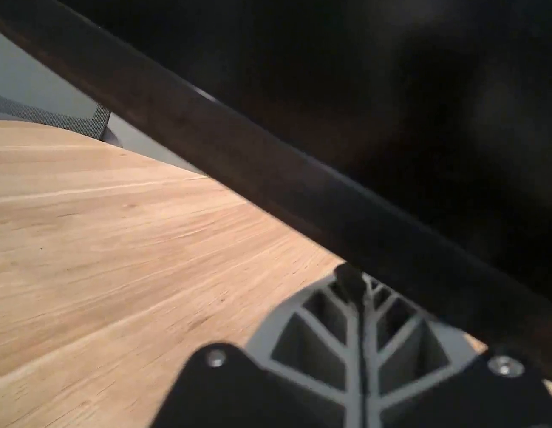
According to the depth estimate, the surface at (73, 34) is 3.3 inches from the camera.
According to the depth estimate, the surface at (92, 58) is 3.3 inches from the camera.
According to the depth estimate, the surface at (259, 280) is 14.2 inches from the camera.
